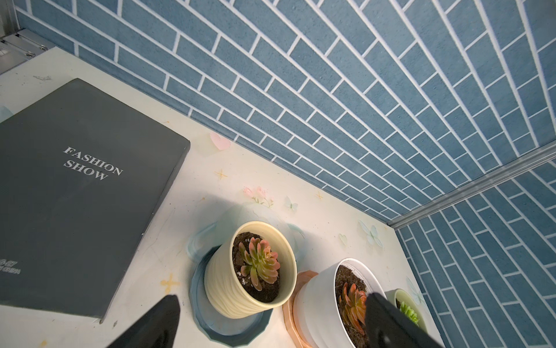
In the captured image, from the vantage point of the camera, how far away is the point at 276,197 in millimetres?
493

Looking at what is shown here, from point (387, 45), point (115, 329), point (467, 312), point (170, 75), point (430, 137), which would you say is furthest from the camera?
point (467, 312)

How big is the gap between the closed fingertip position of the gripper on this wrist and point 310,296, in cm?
24.7

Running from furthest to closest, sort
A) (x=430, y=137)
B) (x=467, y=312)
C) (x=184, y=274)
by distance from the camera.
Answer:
(x=467, y=312) > (x=430, y=137) > (x=184, y=274)

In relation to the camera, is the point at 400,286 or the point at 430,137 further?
the point at 400,286

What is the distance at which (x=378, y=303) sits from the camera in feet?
0.262

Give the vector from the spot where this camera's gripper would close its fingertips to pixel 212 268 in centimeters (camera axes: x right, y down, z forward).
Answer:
(-8.2, 5.7, 16.8)

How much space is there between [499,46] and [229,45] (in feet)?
1.720

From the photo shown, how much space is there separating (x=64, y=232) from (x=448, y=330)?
1.033ft

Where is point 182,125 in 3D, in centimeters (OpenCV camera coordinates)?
(-20.4, -12.3, 43.7)

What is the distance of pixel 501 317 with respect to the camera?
22.17 inches

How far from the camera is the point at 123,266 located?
22.3cm

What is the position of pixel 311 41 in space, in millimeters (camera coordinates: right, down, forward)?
(74, -258, 375)

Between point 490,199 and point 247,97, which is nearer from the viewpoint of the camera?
point 247,97

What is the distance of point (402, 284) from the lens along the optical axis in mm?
653

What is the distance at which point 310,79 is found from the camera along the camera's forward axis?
0.425 metres

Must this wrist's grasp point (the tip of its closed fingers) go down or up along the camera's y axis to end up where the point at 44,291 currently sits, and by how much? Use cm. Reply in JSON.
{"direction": "down", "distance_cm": 4.1}

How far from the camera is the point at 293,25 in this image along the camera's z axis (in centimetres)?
35.9

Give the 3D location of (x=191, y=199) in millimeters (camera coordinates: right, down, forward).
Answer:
(-147, 27, 354)

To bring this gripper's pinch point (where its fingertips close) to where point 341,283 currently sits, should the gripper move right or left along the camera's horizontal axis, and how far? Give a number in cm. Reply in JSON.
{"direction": "right", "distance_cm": 11.0}

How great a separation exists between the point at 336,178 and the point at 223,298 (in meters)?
0.516

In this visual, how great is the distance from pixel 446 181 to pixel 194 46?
0.831 metres

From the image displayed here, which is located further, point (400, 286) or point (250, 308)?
point (400, 286)

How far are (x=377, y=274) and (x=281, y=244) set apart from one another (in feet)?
1.541

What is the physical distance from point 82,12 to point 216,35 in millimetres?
236

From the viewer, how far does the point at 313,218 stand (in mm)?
543

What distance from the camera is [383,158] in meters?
0.589
